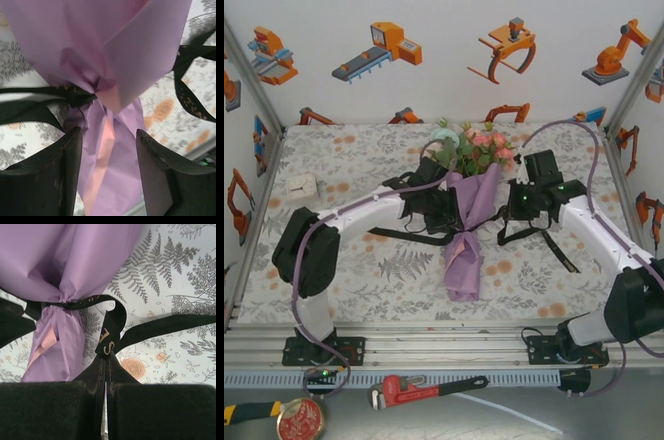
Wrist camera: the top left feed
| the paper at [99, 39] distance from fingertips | 6.8 centimetres. |
